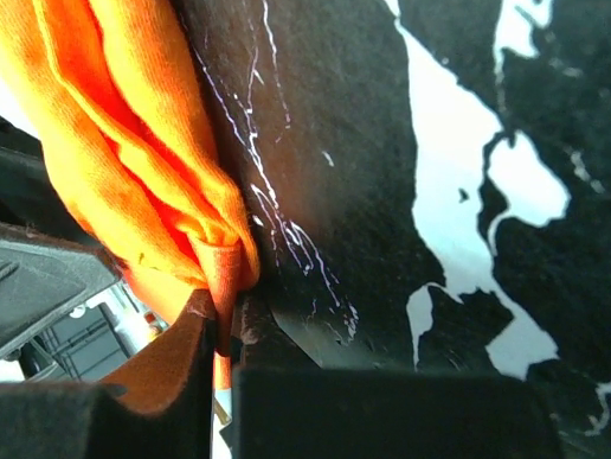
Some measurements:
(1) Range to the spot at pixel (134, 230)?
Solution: 11.7cm.
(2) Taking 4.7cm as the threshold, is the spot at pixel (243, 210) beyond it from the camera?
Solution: Yes.
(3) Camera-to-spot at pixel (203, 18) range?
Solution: 8.1cm.
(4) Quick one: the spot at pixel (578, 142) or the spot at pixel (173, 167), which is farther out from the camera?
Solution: The spot at pixel (173, 167).
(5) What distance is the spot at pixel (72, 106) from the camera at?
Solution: 9.9cm.
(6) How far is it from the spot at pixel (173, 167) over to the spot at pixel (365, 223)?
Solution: 5.1cm.
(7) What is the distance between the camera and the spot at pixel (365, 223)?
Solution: 7.5cm.
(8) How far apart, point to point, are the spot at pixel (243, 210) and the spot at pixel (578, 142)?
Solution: 8.2cm.
